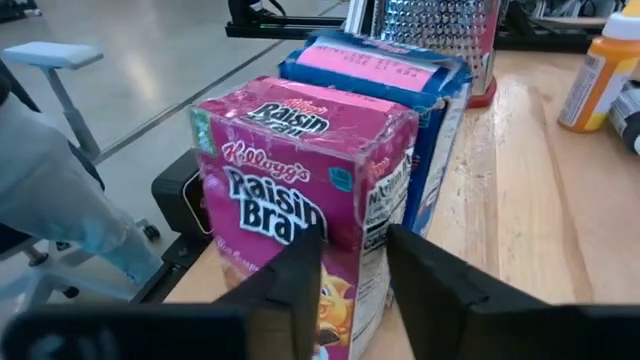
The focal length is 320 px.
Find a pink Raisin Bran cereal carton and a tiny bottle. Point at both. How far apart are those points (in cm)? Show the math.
Pink Raisin Bran cereal carton: at (305, 145), depth ≈ 8.1 cm
Tiny bottle: at (610, 64), depth ≈ 25.8 cm
Difference across the image ≈ 25.2 cm
Depth difference = 25.8 − 8.1 = 17.7 cm
Total distance = √(difference across the image² + depth difference²) = √(25.2² + 17.7²) = 30.8 cm
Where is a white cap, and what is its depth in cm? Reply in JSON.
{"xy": [621, 29], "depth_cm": 24.7}
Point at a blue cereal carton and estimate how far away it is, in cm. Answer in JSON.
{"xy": [392, 71], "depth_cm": 9.4}
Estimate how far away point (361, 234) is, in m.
0.089
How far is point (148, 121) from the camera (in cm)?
209.4
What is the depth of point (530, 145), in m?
0.289
